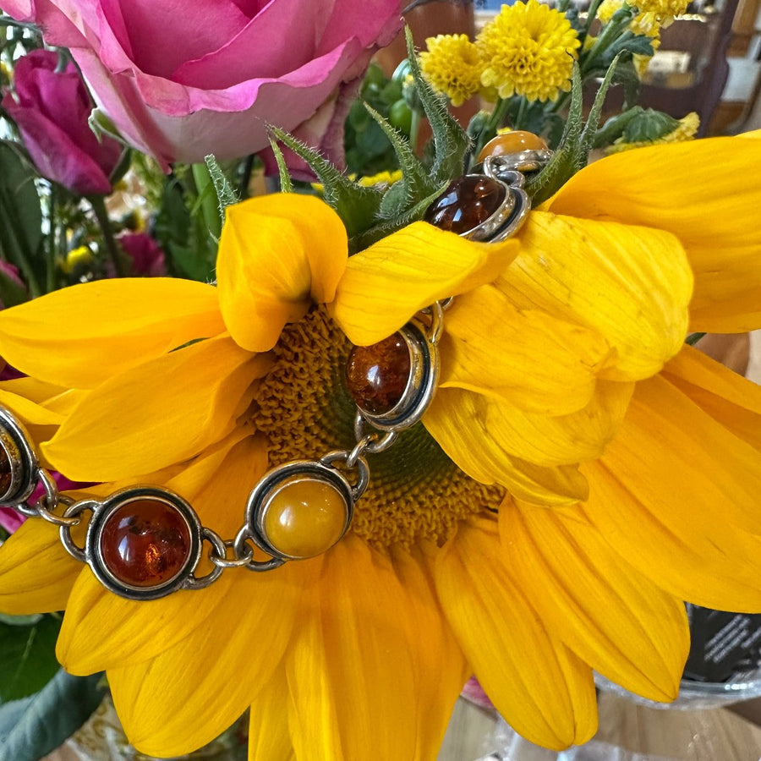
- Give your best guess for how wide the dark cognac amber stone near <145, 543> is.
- 0.5 in.
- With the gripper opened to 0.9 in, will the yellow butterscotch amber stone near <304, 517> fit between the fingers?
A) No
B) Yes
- B)
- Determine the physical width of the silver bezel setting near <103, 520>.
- 0.6 in.
